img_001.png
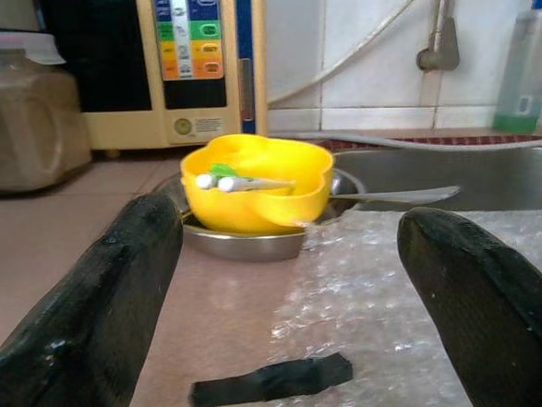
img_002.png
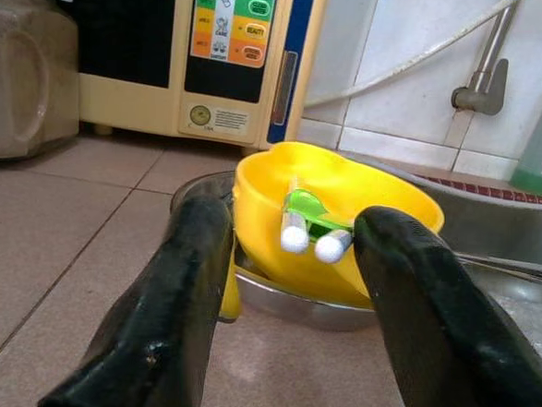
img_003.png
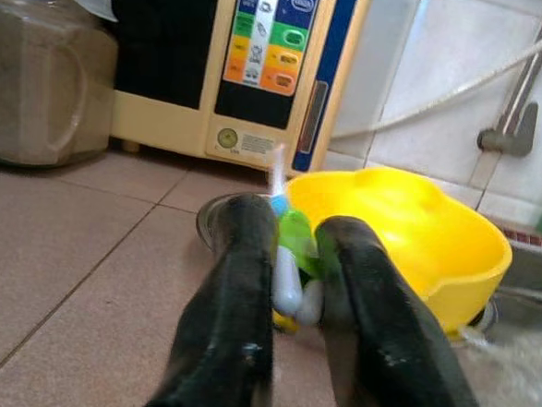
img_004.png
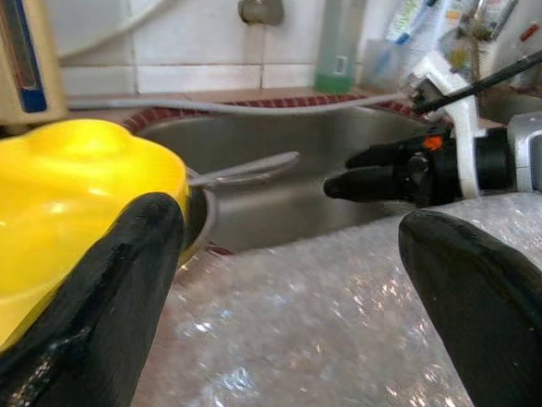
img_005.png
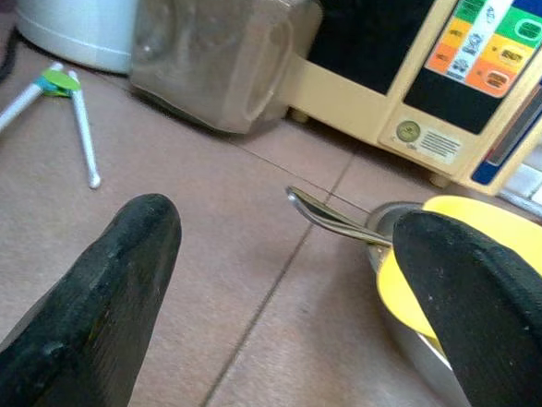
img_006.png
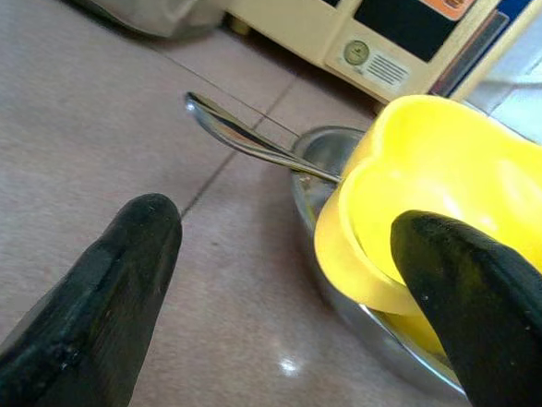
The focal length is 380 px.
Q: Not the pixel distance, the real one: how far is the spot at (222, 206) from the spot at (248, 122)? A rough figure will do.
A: roughly 8 centimetres
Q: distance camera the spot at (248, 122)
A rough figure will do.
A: roughly 23 centimetres
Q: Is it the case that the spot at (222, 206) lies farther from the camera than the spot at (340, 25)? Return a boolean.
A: false
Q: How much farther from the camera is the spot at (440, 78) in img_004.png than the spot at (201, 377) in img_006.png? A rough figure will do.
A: 16 centimetres
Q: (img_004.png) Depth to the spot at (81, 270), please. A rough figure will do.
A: roughly 7 centimetres
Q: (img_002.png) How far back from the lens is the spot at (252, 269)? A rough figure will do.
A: roughly 18 centimetres
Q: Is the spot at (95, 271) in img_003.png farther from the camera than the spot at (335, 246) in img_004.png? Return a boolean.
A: true
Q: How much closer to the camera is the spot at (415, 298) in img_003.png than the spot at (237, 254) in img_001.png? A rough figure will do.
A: 17 centimetres
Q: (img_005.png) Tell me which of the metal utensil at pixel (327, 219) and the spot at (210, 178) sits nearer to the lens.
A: the metal utensil at pixel (327, 219)
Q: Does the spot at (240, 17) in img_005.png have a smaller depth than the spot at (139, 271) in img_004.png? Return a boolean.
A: false
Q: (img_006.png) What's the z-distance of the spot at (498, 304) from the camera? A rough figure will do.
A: roughly 7 centimetres
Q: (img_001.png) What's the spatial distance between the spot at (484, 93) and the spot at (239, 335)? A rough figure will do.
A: roughly 61 centimetres
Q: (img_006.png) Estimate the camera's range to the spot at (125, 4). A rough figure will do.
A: roughly 22 centimetres
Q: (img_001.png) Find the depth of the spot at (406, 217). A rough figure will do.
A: roughly 10 centimetres
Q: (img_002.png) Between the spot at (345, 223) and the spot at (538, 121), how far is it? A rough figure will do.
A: roughly 57 centimetres
